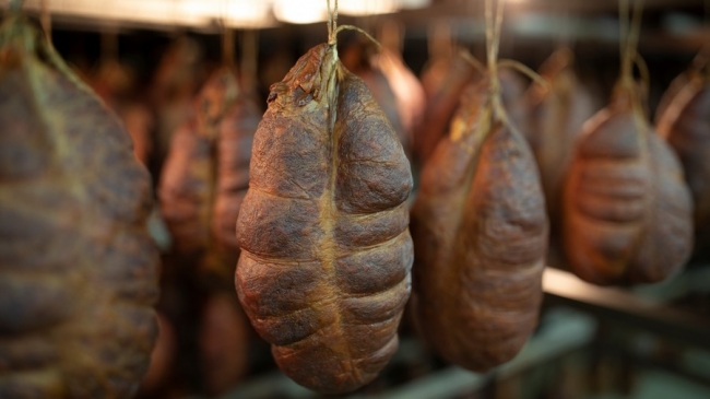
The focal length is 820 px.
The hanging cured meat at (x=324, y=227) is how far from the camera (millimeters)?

~568 mm.

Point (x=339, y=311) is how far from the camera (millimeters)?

~580 mm.

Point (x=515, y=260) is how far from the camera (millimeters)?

~655 mm.

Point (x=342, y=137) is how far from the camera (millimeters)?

~572 mm.

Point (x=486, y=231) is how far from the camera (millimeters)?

~651 mm.

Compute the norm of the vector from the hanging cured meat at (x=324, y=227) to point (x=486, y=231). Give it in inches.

~5.9 in.

